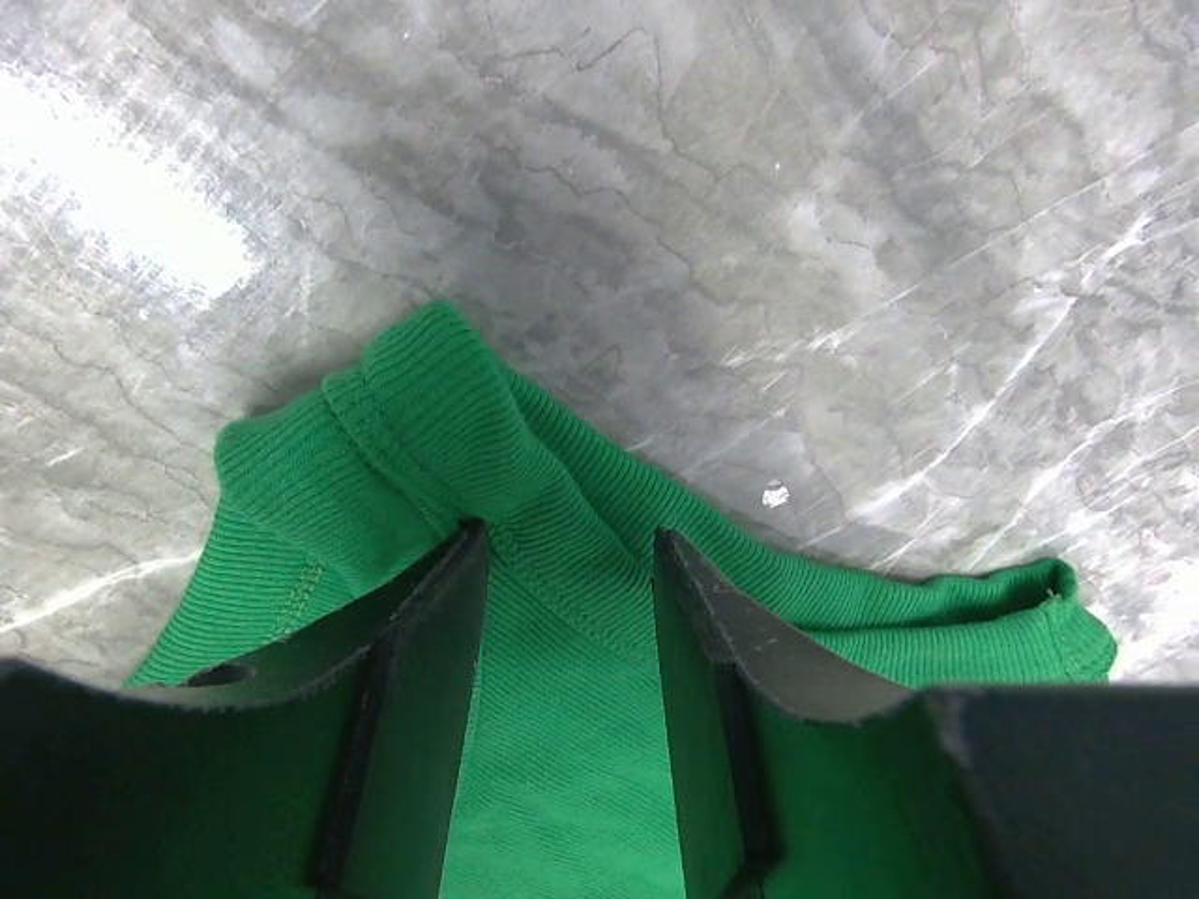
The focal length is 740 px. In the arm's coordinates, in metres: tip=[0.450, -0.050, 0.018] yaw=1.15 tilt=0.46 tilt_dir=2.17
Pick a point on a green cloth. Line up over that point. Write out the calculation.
Green cloth: at (347, 482)
Where the gripper would land: (567, 540)
Error right in the image: about -0.040 m
Error up in the image: about 0.019 m
Image right, in the arm's axes = (cos(yaw), sin(yaw)) = (cos(1.15), sin(1.15)) = (0.408, 0.913)
Image up, in the arm's axes = (-sin(yaw), cos(yaw)) = (-0.913, 0.408)
Move = error right * image right + error up * image up = -0.040 * (0.408, 0.913) + 0.019 * (-0.913, 0.408) = (-0.034, -0.029) m
Goal = tip + move = (0.450, -0.050) + (-0.034, -0.029) = (0.416, -0.079) m
Length of the move = sqrt((-0.034)^2 + (-0.029)^2) = 0.045 m
Already lined up (within 0.02 m)? 0.045 >= 0.02, so no
